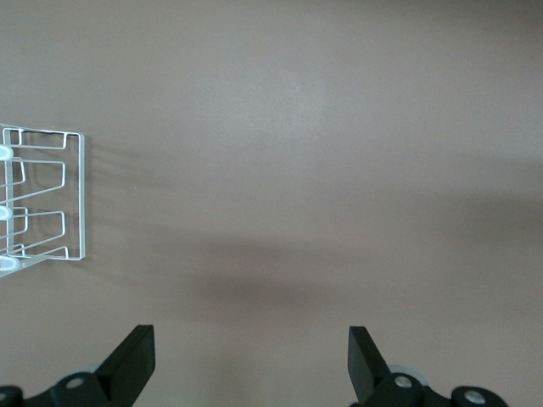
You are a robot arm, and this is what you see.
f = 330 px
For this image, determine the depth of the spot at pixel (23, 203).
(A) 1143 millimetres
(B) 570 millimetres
B
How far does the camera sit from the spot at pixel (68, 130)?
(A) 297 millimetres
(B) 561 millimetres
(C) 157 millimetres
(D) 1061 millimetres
B
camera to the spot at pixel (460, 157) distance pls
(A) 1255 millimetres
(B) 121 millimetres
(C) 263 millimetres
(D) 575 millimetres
D
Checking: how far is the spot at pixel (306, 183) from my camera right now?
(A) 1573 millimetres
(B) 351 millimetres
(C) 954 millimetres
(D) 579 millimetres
D
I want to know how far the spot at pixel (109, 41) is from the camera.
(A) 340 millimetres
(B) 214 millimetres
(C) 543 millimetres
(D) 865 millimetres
C
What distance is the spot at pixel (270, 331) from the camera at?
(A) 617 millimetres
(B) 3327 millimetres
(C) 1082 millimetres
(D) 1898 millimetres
A
